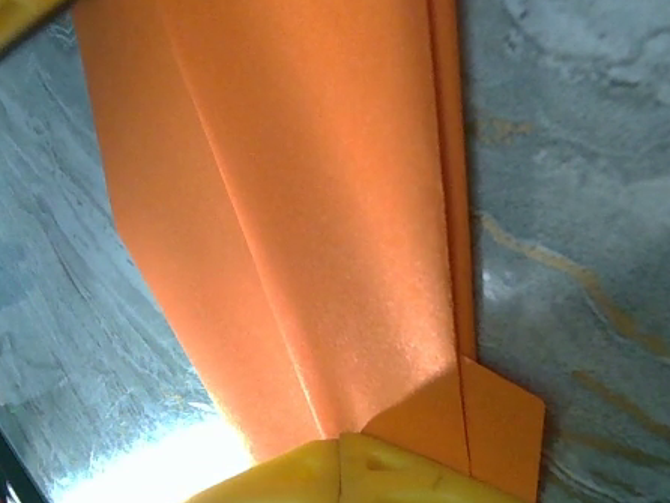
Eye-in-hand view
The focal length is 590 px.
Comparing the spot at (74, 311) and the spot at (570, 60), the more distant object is the spot at (74, 311).
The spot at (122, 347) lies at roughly 162 millimetres from the camera.
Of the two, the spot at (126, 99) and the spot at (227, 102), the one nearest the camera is the spot at (227, 102).
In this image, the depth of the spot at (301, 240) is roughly 86 millimetres.
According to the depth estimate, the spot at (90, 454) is 222 millimetres from the camera.
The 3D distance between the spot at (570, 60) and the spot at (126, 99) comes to 89 millimetres.
